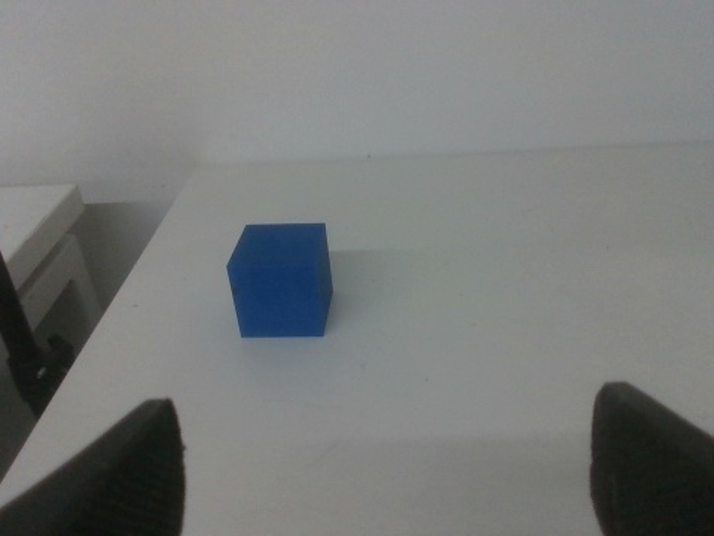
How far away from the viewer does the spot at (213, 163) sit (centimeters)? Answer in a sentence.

The z-distance from the camera to the spot at (213, 163) is 64.5 centimeters.

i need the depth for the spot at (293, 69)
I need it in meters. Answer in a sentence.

The spot at (293, 69) lies at roughly 0.594 meters from the camera.

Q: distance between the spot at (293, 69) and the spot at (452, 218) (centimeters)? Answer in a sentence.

The distance separating the spot at (293, 69) and the spot at (452, 218) is roughly 20.3 centimeters.

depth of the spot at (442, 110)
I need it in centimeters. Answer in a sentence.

Measured from the camera, the spot at (442, 110) is 60.6 centimeters away.

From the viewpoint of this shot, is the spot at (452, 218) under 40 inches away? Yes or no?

Yes.

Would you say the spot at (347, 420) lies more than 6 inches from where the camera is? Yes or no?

Yes.

